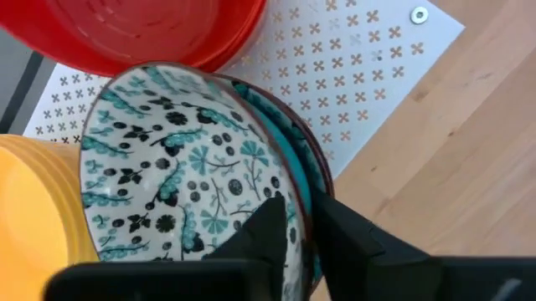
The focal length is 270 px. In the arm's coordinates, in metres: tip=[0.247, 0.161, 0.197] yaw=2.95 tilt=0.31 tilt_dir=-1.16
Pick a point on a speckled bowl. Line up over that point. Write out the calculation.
Speckled bowl: at (185, 164)
Going straight down, the gripper lands at: (312, 152)
Offset right in the picture ~ -0.065 m
Offset up in the picture ~ 0.009 m (measured parallel to the ground, though from here the point appears below the landing spot)
Picture right, in the arm's axes = (cos(yaw), sin(yaw)) = (cos(2.95), sin(2.95)) = (-0.982, 0.190)
Picture up, in the arm's axes = (-sin(yaw), cos(yaw)) = (-0.190, -0.982)
Move = offset right * picture right + offset up * picture up = -0.065 * (-0.982, 0.190) + 0.009 * (-0.190, -0.982) = (0.062, -0.021) m
Target = tip + move = (0.247, 0.161) + (0.062, -0.021) = (0.309, 0.140) m
Distance to move = sqrt(0.062**2 + (-0.021)**2) = 0.065 m
Lined up before moving (within 0.02 m)? 0.065 >= 0.02, so no
